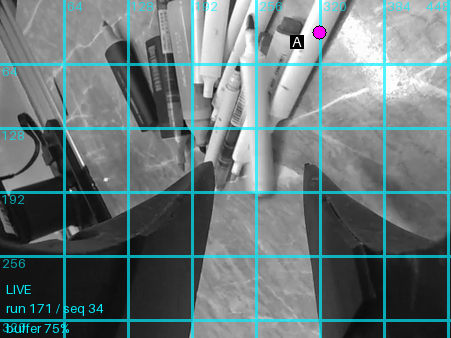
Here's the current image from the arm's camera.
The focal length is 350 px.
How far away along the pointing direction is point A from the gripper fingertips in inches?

2.5 inches

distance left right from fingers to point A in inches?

1.1 inches to the right

